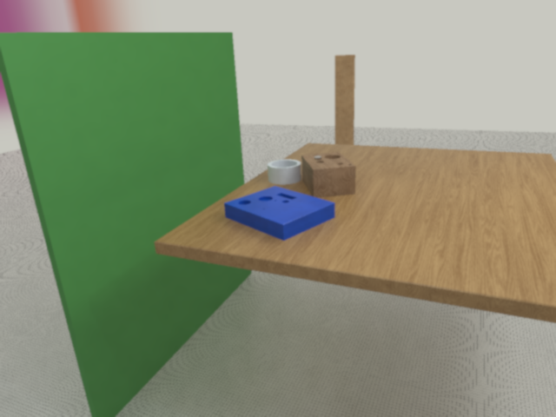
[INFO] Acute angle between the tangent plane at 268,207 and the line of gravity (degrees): 90
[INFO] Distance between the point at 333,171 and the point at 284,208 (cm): 21.0
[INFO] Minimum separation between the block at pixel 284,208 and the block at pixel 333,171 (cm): 6.7
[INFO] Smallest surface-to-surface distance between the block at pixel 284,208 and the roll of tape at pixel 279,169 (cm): 12.3
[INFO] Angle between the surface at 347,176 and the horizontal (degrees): 90
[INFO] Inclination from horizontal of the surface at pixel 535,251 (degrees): 0
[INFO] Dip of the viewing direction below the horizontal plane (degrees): 21
